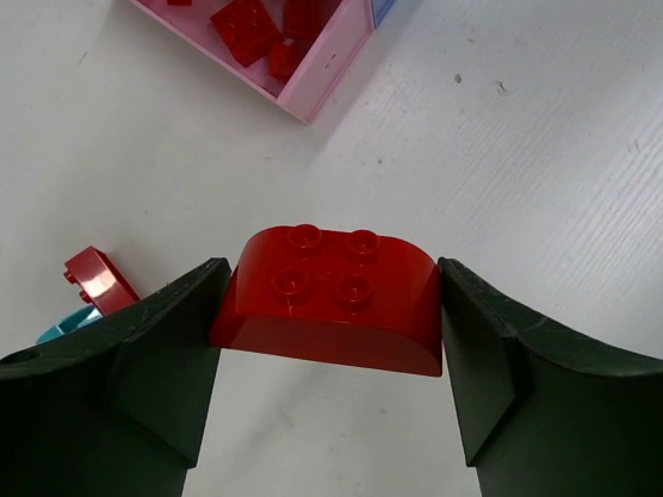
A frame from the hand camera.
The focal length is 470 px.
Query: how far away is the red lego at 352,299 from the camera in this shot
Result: 10.6 centimeters
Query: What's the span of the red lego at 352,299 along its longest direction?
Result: 5.5 centimeters
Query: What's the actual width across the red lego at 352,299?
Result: 3.3 centimeters
